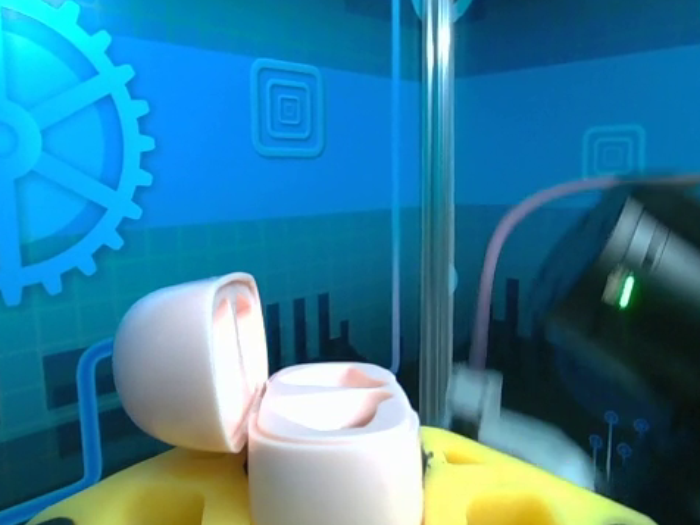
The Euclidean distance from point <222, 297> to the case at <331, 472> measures 28 millimeters.
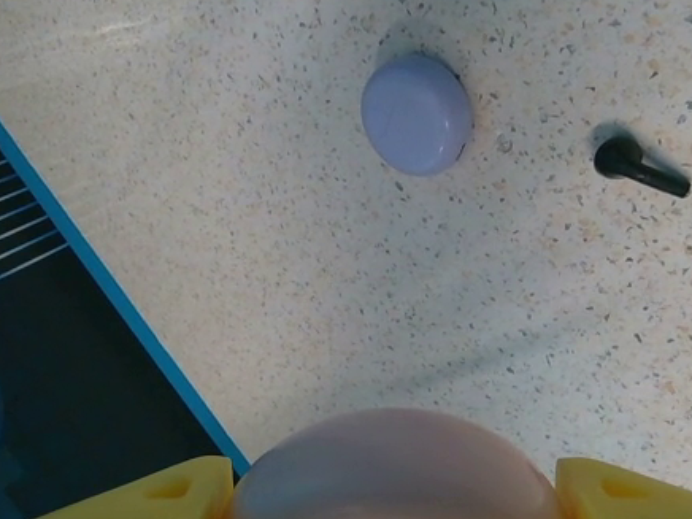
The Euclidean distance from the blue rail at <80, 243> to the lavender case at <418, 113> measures 520 millimeters.
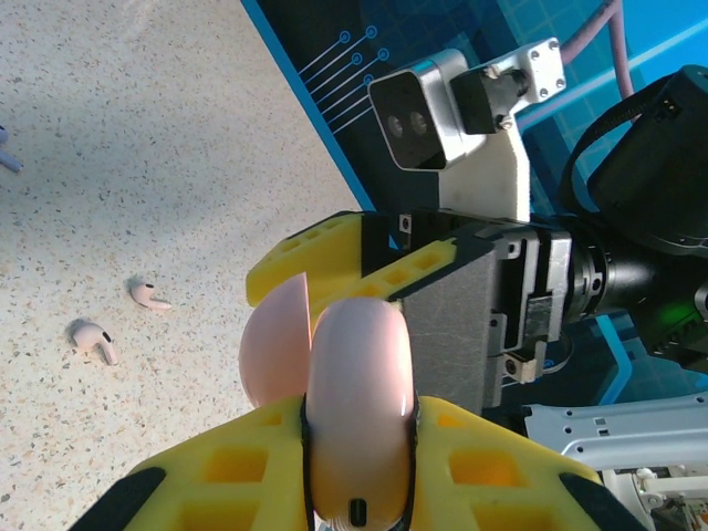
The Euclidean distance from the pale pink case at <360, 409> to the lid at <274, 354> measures 45 millimeters.
